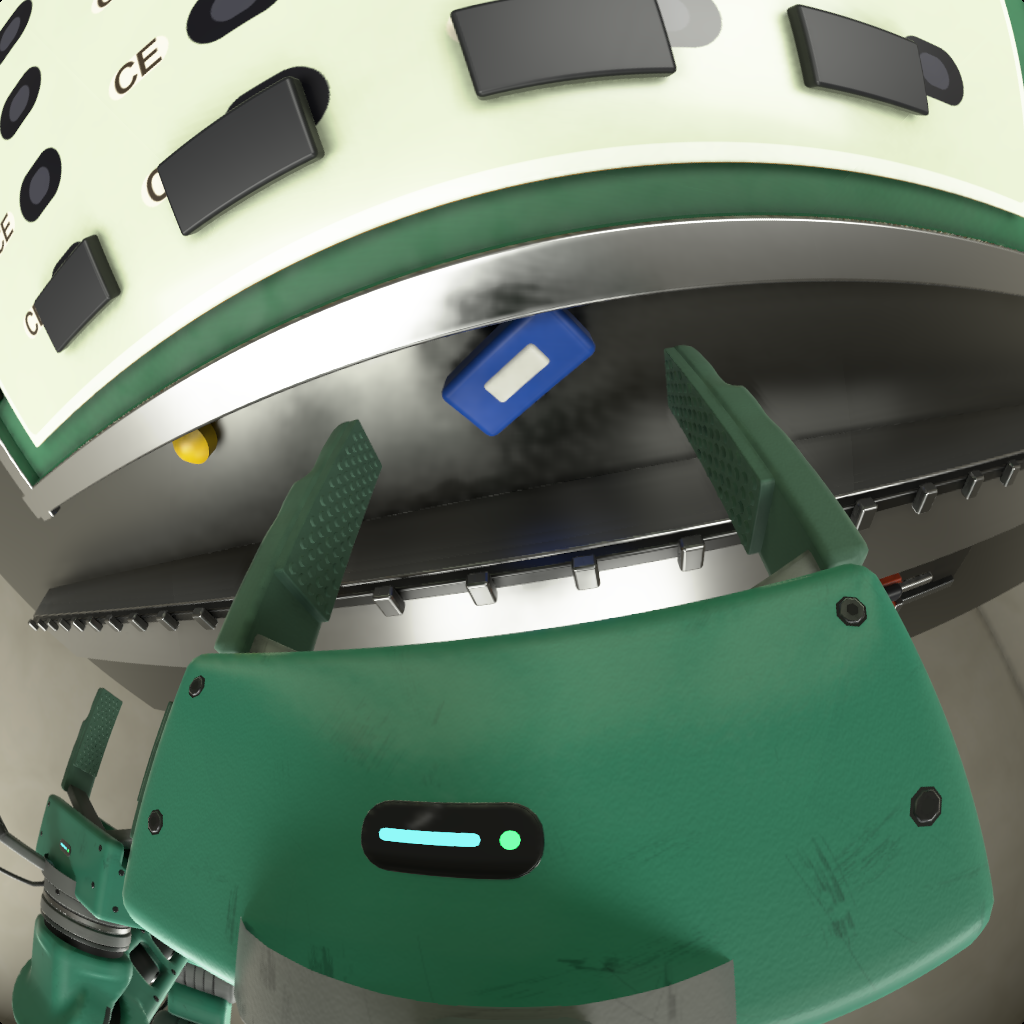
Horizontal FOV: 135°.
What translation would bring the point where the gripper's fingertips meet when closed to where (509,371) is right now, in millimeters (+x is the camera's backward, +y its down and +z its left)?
(-24, -21, 1)

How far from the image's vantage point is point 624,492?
21.0cm

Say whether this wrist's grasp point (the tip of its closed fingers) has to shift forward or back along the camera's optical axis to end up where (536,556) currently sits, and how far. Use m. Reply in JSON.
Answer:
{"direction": "forward", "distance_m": 0.053}

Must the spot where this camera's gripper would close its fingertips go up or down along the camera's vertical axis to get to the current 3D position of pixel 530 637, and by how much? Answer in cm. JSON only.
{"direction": "down", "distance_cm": 4.9}

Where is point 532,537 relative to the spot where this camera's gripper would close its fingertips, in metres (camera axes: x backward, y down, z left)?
(-0.061, 0.046, -0.010)

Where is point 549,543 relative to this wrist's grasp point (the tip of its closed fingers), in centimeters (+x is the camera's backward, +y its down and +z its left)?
(-5.6, 4.9, -1.7)

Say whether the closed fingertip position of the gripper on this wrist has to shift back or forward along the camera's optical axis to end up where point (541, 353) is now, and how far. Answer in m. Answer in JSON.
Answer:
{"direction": "forward", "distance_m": 0.019}

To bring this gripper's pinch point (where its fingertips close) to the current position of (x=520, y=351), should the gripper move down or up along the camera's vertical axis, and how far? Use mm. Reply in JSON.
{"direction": "up", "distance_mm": 28}

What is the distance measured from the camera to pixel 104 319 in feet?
0.398

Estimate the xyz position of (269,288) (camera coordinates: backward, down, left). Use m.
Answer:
(-0.135, -0.086, 0.094)

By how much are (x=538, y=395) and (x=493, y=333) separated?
3.2 centimetres

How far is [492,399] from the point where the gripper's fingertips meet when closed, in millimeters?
36

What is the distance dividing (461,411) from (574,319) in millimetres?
60

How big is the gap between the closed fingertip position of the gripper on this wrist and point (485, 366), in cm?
3.4

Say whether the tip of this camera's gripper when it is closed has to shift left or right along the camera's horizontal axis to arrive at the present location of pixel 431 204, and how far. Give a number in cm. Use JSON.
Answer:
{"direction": "left", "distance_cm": 2.5}

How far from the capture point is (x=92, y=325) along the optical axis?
12.2cm

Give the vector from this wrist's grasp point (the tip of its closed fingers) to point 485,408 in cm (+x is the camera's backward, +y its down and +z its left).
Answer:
(-3.6, -0.9, 1.1)

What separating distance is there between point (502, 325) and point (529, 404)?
3.5 centimetres

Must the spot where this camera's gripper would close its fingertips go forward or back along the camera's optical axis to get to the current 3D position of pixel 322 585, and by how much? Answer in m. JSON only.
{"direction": "back", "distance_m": 0.036}

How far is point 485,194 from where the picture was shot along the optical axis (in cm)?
11.7
